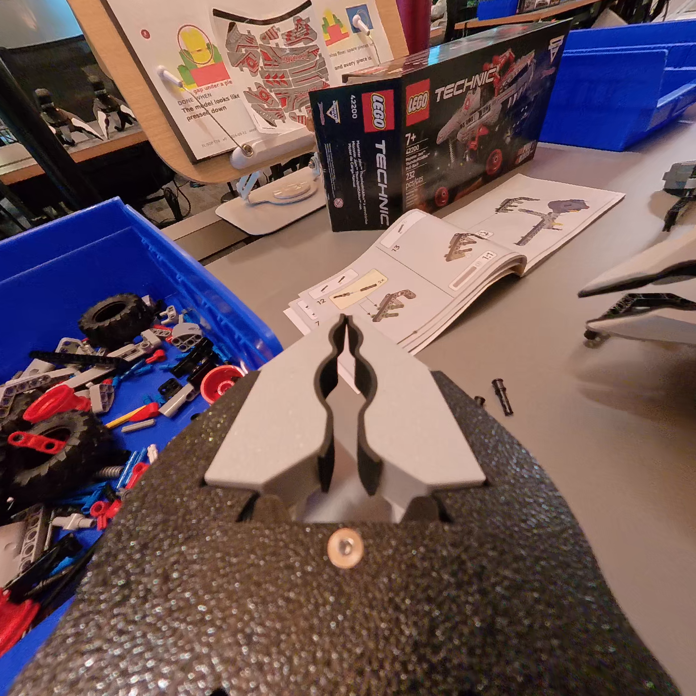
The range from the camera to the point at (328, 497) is 0.170 m.
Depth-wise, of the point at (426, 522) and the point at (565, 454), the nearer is the point at (426, 522).
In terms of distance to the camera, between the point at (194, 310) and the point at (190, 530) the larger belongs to the point at (194, 310).
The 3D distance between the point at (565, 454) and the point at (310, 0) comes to 0.486 m.
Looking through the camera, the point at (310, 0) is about 0.314 m away.
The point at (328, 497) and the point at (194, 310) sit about 0.185 m from each other.
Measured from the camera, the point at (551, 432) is 0.175 m away.
